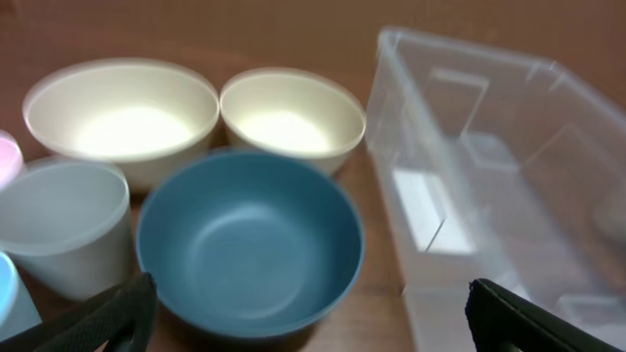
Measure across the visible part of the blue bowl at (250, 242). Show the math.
Actual size: about 16.1 cm
Edge pixels: (136, 245), (364, 245)
Size in the image = 364 - 136 = 228 px
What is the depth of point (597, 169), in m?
0.382
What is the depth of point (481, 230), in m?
0.190
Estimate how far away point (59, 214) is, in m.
0.239
